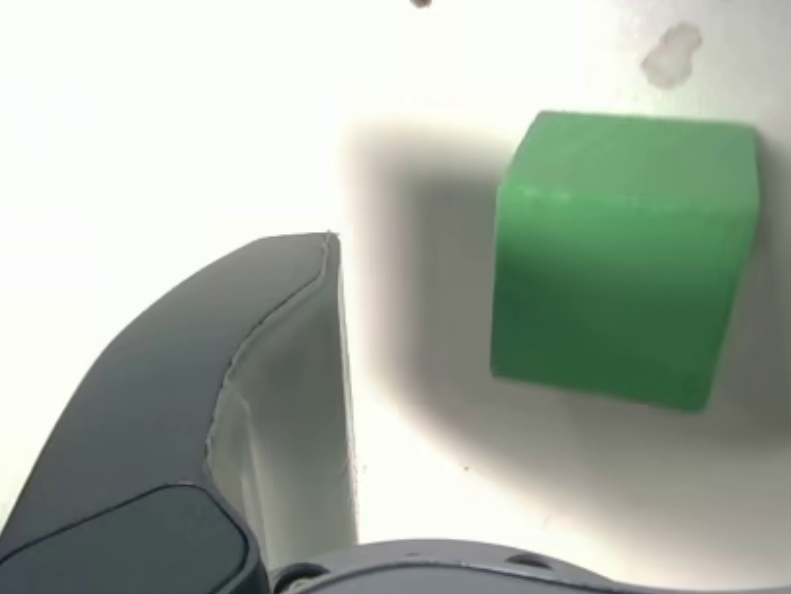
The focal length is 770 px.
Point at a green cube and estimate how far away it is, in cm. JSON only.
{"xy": [620, 258], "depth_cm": 12.4}
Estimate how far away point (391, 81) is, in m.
0.166
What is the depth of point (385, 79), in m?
0.166
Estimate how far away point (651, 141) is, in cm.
13.7
